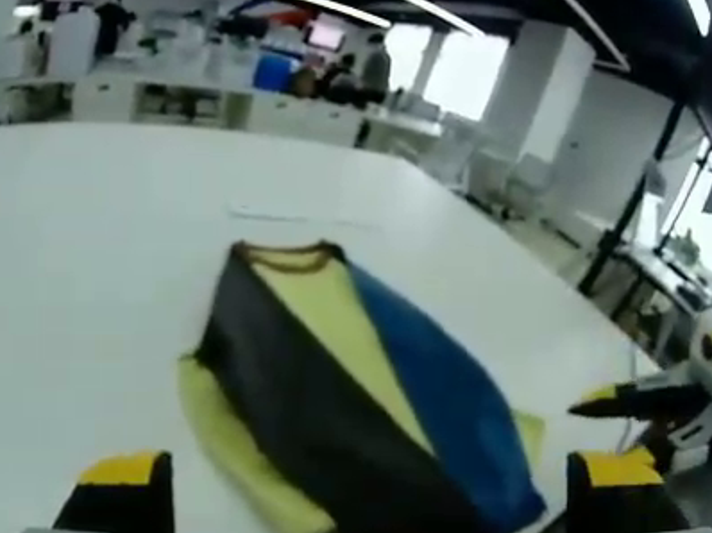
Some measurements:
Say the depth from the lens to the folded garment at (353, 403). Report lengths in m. 0.311 m
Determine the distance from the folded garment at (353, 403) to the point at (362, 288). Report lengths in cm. 19.4 cm
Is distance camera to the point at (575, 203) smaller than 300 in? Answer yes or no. yes
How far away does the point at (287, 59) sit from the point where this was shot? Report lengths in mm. 2313 mm
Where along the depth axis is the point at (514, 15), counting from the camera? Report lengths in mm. 4130 mm
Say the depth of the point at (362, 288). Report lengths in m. 0.484 m
